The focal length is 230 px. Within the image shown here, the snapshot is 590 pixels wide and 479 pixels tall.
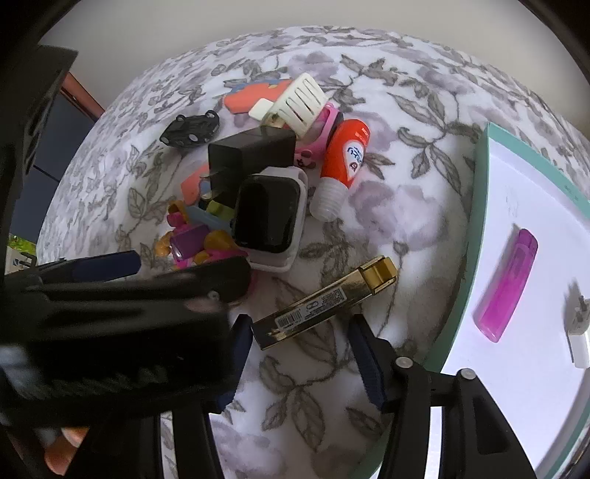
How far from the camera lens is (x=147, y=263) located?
0.552 feet

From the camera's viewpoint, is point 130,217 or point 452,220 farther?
point 130,217

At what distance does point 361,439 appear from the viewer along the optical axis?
103 millimetres

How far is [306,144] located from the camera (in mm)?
141

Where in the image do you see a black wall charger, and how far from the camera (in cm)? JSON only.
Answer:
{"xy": [250, 155], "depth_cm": 10.6}

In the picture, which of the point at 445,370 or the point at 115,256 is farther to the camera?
the point at 115,256

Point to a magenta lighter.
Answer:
(506, 284)

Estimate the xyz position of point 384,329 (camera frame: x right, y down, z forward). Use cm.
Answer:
(4.8, 3.9, 11.9)

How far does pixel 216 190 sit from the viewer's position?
4.65 inches

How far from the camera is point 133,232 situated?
183 mm

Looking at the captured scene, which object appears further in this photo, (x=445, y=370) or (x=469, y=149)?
(x=469, y=149)

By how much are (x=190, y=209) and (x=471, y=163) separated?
21.8 cm

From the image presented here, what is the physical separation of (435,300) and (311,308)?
74 mm

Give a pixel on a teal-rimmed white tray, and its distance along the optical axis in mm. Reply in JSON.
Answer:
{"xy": [479, 221], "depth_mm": 97}

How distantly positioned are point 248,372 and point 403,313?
101 mm

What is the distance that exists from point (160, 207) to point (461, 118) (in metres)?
0.294

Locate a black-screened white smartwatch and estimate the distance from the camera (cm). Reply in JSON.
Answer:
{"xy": [269, 217], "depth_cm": 10.3}

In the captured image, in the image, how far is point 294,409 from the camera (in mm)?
117

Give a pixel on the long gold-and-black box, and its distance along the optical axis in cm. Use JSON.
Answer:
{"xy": [324, 302], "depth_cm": 11.2}

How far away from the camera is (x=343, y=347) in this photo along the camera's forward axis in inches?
4.77

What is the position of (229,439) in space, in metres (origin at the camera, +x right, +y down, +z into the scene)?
(-0.049, 0.126, 0.117)

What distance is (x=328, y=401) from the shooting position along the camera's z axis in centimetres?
11.4
